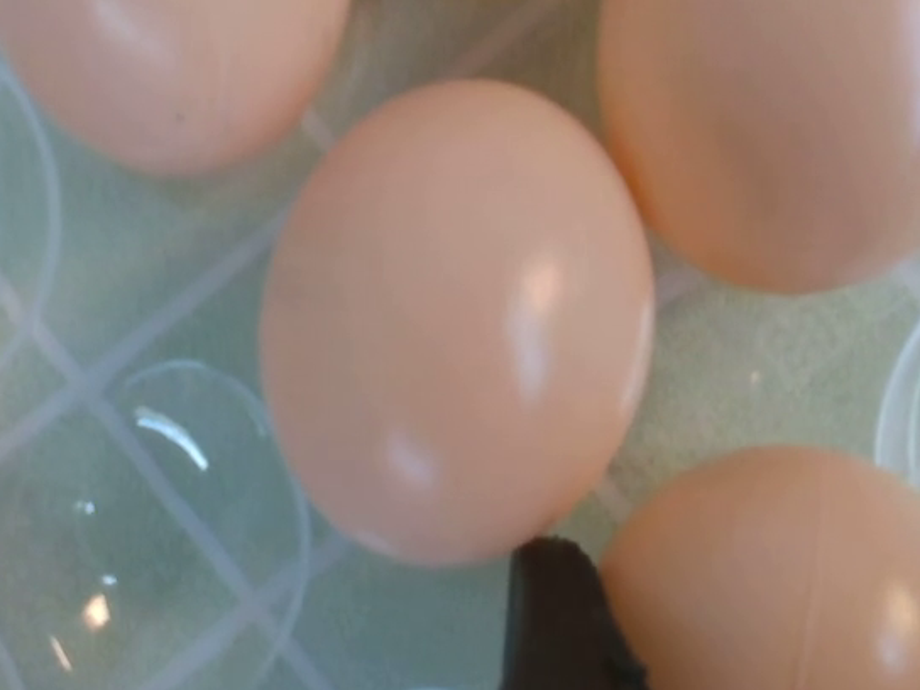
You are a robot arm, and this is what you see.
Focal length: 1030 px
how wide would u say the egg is A grasp on the egg requires a jaw opening of about 4.3 cm.
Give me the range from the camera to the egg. The distance between the lens and the egg is 10.5 cm.
